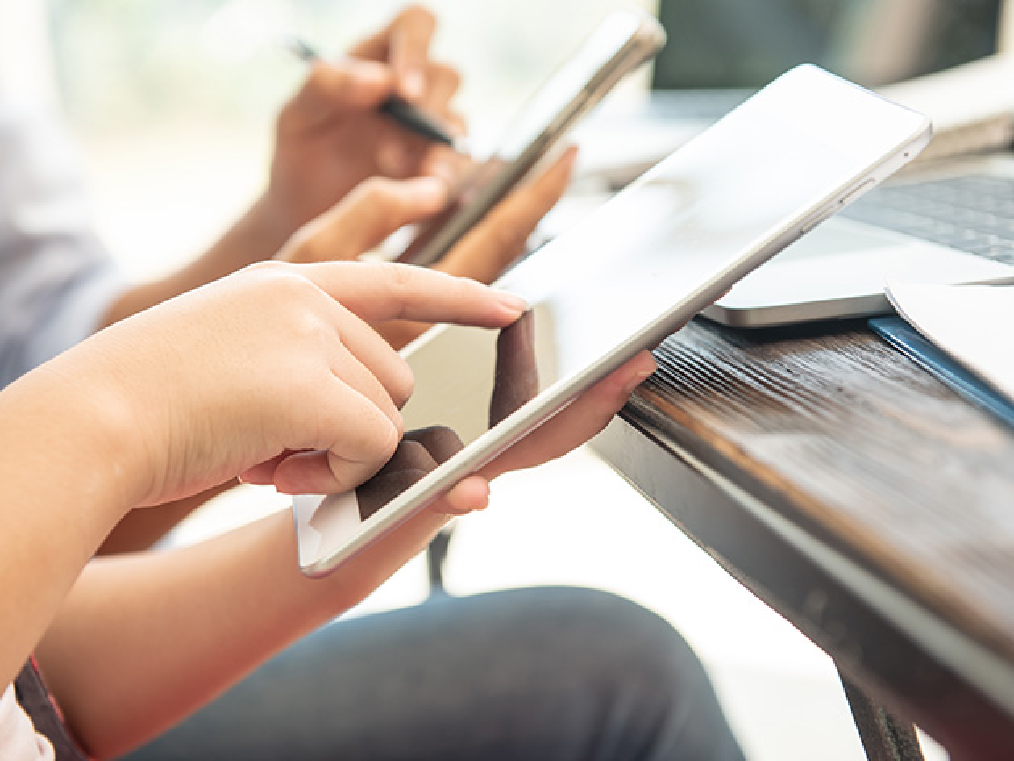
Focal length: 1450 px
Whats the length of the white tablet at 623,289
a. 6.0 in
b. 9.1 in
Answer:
b.
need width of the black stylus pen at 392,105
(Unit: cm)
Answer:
1.1 cm
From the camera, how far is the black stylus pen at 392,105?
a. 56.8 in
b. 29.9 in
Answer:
b.
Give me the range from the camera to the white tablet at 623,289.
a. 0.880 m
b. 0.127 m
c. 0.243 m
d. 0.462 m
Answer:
d.
